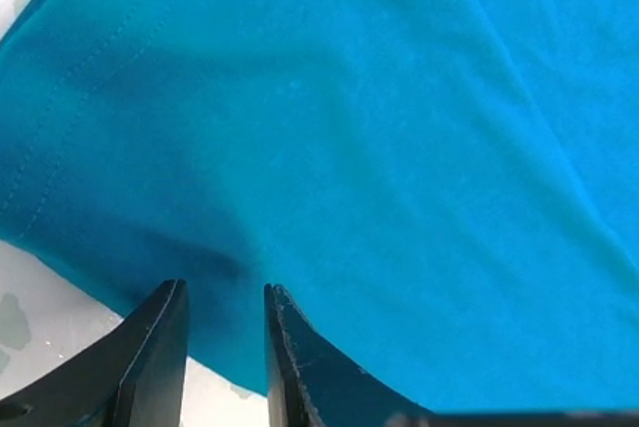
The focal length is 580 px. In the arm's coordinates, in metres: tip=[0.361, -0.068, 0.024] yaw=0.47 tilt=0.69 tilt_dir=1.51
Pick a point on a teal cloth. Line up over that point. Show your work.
Teal cloth: pixel (396, 80)
Going straight down, the gripper lands at: (207, 275)
Gap right in the picture: about 0.059 m
Gap up in the picture: about 0.053 m
Picture right, in the arm's axes = (cos(yaw), sin(yaw)) = (cos(0.47), sin(0.47)) = (0.892, 0.453)
Picture up, in the arm's axes = (-sin(yaw), cos(yaw)) = (-0.453, 0.892)
Move = gap right * picture right + gap up * picture up = 0.059 * (0.892, 0.453) + 0.053 * (-0.453, 0.892) = (0.029, 0.074) m
New position = tip + move = (0.361, -0.068) + (0.029, 0.074) = (0.390, 0.006) m
Length of the move = sqrt(0.029^2 + 0.074^2) = 0.079 m
Lined up to begin with (within 0.02 m)? 0.079 >= 0.02, so no
